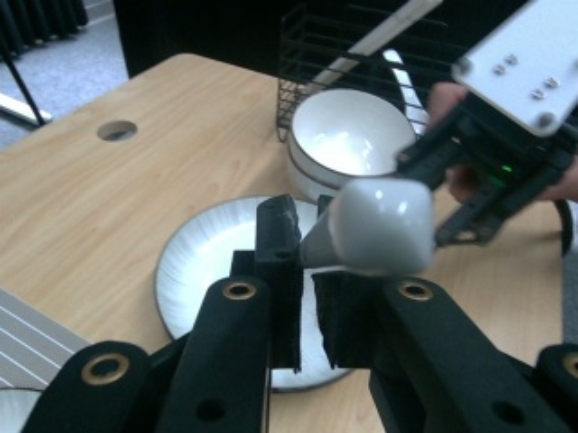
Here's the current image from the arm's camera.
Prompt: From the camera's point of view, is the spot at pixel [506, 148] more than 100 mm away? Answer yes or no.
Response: yes

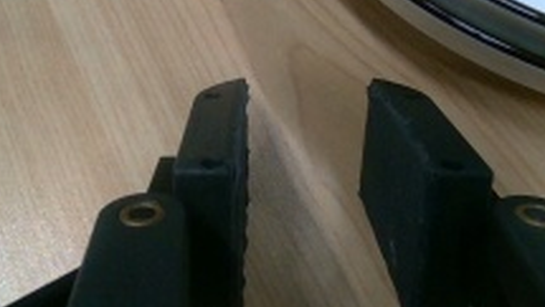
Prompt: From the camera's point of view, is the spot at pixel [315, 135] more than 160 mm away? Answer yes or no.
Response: no

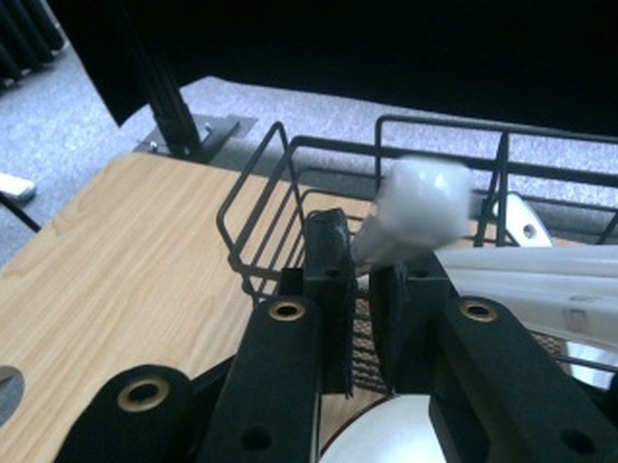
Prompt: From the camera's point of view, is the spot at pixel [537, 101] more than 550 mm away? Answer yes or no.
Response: yes

